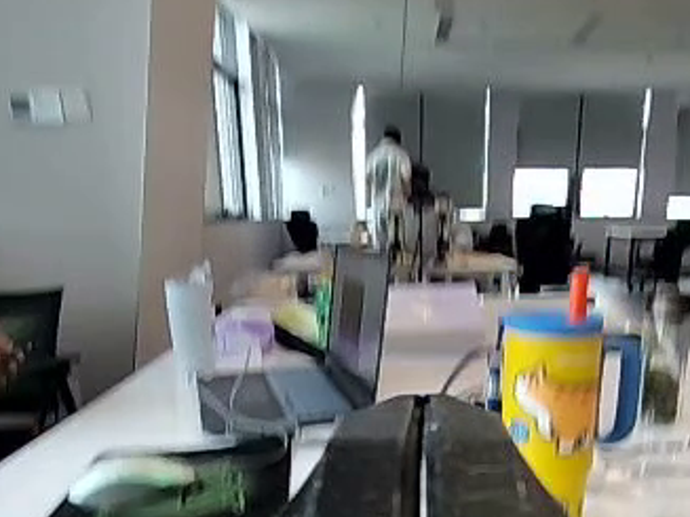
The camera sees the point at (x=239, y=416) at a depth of 90.0 centimeters.
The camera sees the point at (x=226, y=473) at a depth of 71.9 centimeters.
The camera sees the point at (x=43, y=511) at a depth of 64.9 centimeters.
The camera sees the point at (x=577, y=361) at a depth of 49.8 centimeters.
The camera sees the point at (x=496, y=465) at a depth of 6.7 centimeters.
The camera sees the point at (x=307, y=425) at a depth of 87.1 centimeters.
